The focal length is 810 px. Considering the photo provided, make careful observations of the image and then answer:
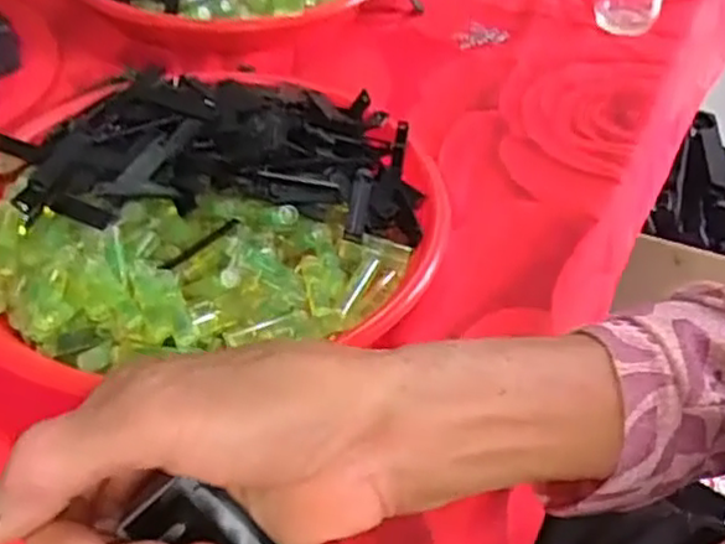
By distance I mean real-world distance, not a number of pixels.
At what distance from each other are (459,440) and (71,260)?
237mm

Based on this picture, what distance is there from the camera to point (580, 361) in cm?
27.5

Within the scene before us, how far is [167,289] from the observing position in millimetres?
396

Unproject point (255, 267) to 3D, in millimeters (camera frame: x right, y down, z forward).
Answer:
(-51, 0, 412)

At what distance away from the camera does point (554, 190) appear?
19.66 inches

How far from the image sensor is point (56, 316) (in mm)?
388

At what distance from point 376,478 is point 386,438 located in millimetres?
13

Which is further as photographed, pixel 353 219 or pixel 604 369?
pixel 353 219

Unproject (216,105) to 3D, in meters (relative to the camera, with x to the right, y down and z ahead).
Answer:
(-0.077, -0.087, 0.464)

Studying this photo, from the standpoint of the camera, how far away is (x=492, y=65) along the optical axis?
60.2 centimetres

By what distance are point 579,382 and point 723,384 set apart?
68 mm

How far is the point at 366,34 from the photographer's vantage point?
63.6cm

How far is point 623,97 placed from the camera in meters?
0.58

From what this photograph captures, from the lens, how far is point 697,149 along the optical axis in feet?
3.79

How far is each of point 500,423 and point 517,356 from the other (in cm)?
2.4

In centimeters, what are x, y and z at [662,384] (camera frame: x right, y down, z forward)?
(11.0, 4.1, 28.4)

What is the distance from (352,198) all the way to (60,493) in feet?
0.90

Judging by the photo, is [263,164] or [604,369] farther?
[263,164]

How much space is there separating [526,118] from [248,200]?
222 mm

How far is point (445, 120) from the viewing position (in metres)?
0.56
